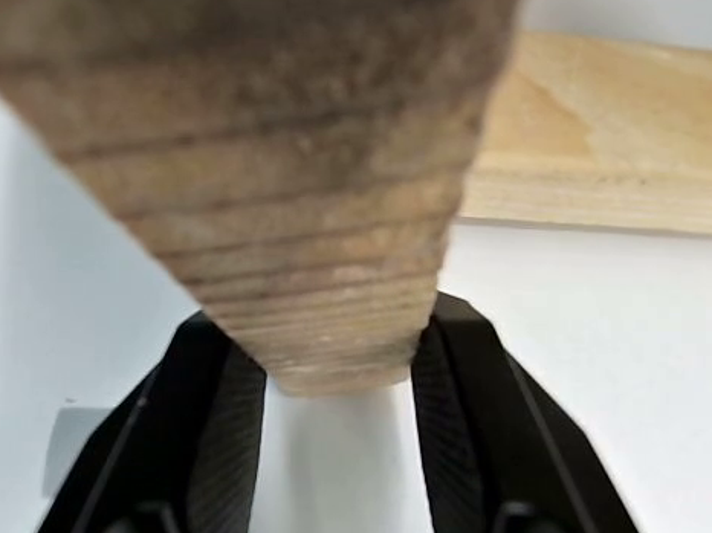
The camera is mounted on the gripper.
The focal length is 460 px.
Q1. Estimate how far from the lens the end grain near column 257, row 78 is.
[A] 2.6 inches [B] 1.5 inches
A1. [B]

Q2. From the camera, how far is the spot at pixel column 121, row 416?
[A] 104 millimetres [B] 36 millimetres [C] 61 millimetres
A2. [C]

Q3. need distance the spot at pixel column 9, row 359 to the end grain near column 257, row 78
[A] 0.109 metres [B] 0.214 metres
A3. [A]

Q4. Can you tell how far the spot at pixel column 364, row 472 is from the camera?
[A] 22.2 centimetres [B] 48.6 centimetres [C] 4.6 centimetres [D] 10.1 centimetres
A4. [D]

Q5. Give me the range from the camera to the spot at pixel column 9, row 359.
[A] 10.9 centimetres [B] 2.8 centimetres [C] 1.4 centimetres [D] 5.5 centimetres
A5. [A]

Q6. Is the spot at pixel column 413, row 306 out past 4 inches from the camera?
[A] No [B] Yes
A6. [A]

